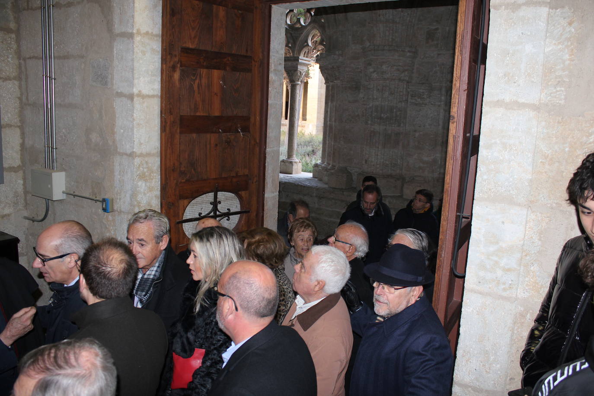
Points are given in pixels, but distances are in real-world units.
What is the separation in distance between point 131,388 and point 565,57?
2.51 metres

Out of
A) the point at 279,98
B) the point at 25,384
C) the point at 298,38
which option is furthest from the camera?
the point at 298,38

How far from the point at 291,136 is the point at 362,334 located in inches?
330

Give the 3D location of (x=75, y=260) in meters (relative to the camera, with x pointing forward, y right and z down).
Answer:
(2.59, -1.21, 0.34)

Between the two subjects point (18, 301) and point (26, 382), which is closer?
point (26, 382)

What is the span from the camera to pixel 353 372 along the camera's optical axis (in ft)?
7.45

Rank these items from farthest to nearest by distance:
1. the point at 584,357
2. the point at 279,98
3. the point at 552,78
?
the point at 279,98 → the point at 552,78 → the point at 584,357

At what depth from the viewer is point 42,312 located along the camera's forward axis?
9.05ft

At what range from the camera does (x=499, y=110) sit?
8.18 ft

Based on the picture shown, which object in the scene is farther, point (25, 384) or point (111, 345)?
point (111, 345)

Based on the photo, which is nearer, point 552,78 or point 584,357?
point 584,357

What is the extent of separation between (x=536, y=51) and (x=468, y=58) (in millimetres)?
322

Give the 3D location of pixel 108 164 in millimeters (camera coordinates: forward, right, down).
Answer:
(3846, -1524, -275)

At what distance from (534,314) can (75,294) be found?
2450 millimetres

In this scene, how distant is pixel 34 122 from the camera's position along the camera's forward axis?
448cm

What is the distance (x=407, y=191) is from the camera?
759 cm

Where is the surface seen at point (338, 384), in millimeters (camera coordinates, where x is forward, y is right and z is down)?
(2297, 200, 904)

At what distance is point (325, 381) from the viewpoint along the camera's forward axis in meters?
2.21

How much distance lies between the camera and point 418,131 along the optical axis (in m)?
7.59

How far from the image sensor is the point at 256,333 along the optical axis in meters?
1.87

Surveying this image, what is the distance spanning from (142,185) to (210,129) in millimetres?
713

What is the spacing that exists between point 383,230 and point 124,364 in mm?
3491

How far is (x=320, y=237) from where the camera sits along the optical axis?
827cm
